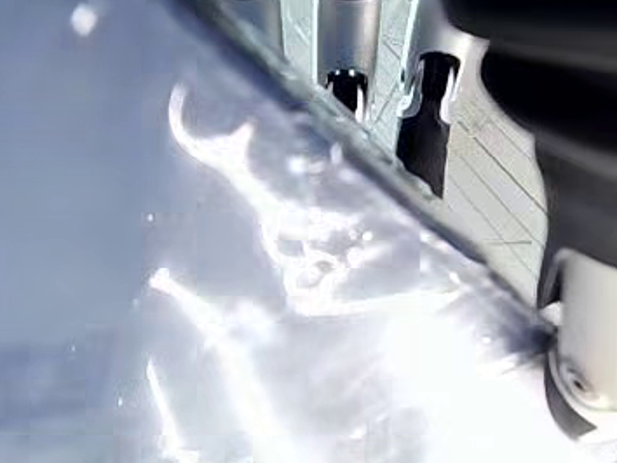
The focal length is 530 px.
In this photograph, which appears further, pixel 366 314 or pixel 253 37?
pixel 366 314

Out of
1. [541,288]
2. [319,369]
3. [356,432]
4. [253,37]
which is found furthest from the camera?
[319,369]

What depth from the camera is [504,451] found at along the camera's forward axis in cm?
8.0

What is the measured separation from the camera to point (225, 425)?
12.7 cm

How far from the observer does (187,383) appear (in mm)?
124

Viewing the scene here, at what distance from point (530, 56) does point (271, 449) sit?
10.5 centimetres

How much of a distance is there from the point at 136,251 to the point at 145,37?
0.04 metres

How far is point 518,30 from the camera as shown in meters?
0.06

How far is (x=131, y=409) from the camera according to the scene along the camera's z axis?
0.12 metres

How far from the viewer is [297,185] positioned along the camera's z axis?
0.10 metres

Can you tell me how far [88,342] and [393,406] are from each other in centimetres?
6.5

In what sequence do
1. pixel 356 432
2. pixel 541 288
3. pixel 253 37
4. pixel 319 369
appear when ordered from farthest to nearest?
pixel 319 369
pixel 356 432
pixel 541 288
pixel 253 37

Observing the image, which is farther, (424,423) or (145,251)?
(145,251)

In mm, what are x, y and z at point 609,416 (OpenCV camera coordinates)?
(42, 26, 74)

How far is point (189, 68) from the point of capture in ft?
0.30

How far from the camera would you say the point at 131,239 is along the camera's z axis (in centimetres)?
11.2

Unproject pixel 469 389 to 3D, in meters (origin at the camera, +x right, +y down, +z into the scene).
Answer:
(0.028, 0.028, 0.094)

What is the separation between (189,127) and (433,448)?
0.07 meters

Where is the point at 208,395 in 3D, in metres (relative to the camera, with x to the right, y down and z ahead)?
(-0.023, 0.038, 0.125)

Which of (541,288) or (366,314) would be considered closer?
(541,288)

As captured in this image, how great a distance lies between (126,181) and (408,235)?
0.06m

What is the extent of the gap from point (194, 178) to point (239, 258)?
0.02m

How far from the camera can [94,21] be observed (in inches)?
3.45
